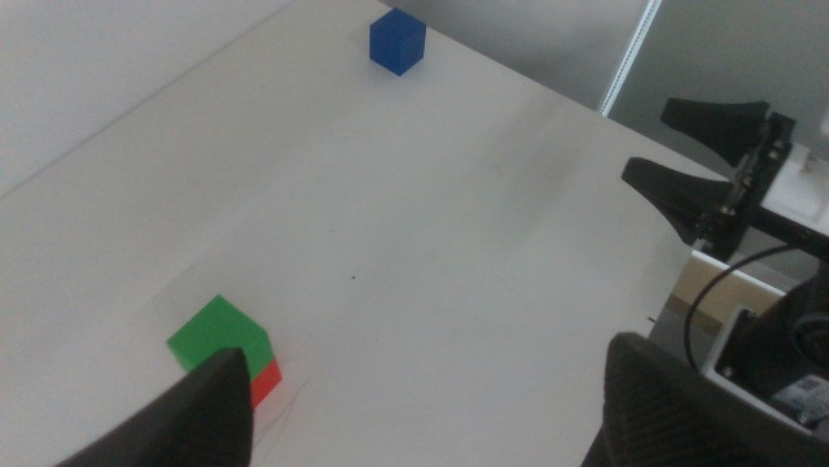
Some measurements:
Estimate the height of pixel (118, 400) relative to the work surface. 0.0in
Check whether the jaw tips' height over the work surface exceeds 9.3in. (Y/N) Y
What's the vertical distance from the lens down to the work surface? 20.1in
